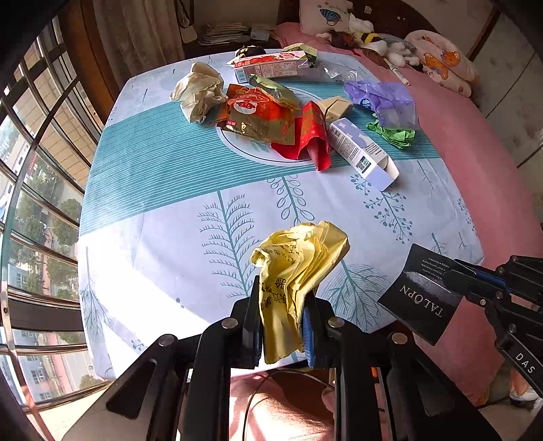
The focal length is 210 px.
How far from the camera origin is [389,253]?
237 millimetres

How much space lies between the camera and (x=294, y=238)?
11.0 centimetres

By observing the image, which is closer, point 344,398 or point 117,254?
point 344,398

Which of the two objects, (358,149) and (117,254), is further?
(358,149)

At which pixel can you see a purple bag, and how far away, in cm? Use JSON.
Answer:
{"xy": [384, 98], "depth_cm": 26.0}

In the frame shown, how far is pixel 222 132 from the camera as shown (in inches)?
10.81

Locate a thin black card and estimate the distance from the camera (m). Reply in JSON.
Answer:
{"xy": [420, 298], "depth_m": 0.116}

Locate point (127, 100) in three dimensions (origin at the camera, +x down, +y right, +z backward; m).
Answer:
(-0.293, -0.337, -0.299)

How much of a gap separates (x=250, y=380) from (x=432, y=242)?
0.987 feet

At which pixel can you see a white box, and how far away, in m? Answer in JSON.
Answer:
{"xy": [359, 150], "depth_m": 0.249}

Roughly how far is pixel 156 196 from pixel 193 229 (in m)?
0.074

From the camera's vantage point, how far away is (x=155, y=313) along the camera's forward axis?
18.6cm

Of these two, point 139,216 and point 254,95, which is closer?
point 139,216

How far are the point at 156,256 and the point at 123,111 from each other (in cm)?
34.5

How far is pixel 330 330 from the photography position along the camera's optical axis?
77 millimetres

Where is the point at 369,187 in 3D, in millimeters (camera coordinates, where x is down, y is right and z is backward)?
(-62, 125, -267)

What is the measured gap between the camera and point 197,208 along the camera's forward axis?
9.12 inches

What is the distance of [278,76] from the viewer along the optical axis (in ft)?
1.047

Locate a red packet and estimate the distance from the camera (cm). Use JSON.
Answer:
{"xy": [314, 131], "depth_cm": 22.5}

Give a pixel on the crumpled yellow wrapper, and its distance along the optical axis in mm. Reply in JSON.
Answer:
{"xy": [298, 268], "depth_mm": 102}

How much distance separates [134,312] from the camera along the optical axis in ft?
0.596

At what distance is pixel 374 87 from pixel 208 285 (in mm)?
386
